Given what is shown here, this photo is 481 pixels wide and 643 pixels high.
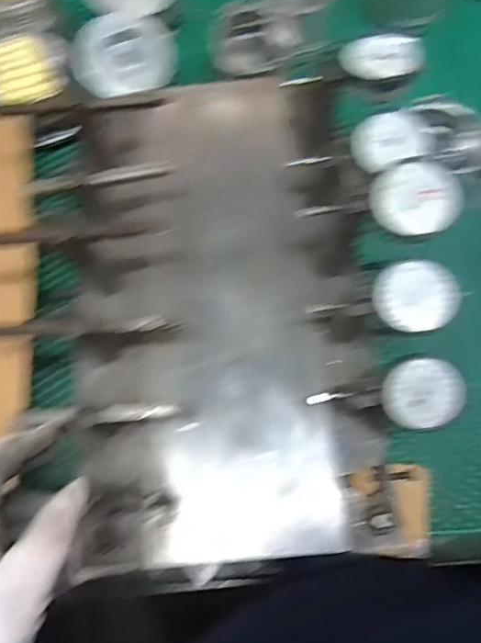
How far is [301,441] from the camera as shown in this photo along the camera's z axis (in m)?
0.412

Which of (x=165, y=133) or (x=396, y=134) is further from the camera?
(x=165, y=133)

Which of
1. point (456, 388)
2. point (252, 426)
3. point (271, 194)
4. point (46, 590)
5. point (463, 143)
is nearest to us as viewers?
point (46, 590)

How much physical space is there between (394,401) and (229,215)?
8.55 inches

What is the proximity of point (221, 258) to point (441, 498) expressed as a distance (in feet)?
1.055

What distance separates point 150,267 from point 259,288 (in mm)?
99

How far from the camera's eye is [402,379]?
1.228 feet

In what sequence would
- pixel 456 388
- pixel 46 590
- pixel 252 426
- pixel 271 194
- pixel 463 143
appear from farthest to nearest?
pixel 463 143 > pixel 271 194 > pixel 252 426 > pixel 456 388 > pixel 46 590

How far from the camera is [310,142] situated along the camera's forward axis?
47.1 cm

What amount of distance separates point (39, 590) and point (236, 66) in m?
0.578

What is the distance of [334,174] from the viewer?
0.449 metres

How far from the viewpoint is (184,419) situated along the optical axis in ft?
1.396

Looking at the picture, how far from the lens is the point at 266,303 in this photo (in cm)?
44.9

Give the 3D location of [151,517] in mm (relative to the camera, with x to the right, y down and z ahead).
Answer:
(-67, 147, 390)

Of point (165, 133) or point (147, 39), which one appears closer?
point (165, 133)

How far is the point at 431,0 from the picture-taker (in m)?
0.690

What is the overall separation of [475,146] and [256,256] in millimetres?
280

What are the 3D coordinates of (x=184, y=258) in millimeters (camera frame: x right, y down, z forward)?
(-50, -56, 470)

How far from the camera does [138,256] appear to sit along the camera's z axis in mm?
468

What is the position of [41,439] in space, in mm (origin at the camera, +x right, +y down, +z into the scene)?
(-114, 68, 297)

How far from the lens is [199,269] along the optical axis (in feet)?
1.539

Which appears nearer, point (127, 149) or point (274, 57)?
point (127, 149)

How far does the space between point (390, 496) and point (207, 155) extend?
0.329 m
